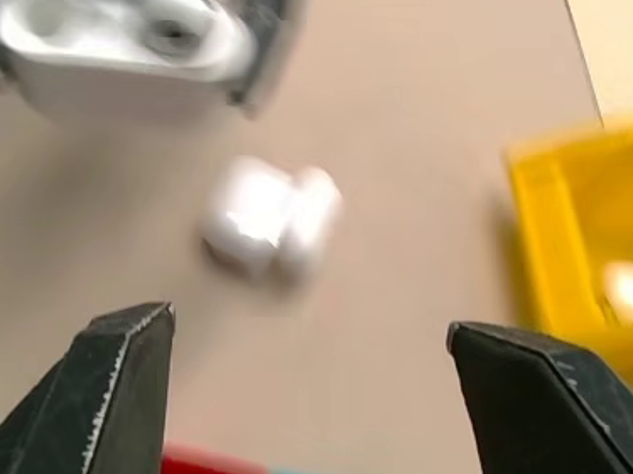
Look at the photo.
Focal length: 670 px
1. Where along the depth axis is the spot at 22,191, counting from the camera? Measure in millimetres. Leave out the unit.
271
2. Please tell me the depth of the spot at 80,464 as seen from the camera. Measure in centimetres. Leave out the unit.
5.8
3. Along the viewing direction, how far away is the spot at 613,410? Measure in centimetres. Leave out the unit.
6.9
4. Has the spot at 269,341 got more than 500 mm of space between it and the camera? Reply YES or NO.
NO
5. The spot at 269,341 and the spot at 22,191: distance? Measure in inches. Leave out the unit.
4.7
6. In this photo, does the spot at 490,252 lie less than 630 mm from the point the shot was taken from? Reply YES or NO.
YES
